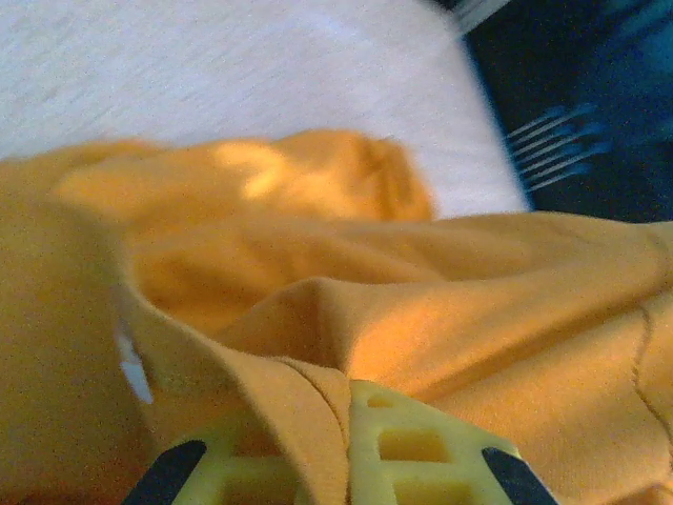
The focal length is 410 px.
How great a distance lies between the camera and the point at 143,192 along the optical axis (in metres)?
0.185

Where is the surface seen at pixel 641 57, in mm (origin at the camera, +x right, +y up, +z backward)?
(472, 301, -626)

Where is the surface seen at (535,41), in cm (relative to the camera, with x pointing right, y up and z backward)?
(35.7, 37.7, -72.6)

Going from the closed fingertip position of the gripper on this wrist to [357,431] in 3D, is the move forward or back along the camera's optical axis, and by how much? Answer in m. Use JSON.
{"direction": "back", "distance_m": 0.026}

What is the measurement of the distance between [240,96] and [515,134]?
61.1 cm

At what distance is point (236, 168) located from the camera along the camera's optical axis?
0.824 ft

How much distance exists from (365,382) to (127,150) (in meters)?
0.176

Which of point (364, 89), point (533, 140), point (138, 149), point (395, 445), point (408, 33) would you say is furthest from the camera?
point (533, 140)

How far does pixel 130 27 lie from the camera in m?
0.271

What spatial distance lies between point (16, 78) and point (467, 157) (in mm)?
530

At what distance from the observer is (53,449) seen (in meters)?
0.111

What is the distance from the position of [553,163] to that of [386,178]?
1.604ft

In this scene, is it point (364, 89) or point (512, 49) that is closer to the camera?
point (364, 89)

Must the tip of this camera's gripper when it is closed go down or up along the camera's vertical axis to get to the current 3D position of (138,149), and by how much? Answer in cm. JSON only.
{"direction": "up", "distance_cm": 8.6}

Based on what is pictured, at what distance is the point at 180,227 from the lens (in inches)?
8.00

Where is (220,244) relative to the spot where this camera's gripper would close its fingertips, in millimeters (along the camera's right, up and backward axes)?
(-55, 38, -96)

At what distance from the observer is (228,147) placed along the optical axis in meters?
0.250

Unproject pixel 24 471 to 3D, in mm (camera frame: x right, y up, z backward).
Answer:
(-86, -61, -112)

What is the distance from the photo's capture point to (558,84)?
70.5cm

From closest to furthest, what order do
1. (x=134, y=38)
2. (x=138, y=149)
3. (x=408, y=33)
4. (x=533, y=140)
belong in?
(x=138, y=149) < (x=134, y=38) < (x=408, y=33) < (x=533, y=140)

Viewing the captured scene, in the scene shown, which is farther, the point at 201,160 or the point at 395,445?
the point at 201,160

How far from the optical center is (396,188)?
381 millimetres

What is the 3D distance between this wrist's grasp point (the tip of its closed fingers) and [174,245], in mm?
125

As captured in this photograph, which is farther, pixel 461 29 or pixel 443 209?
pixel 461 29

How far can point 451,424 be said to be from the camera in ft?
0.229

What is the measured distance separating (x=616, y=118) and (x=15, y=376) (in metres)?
0.806
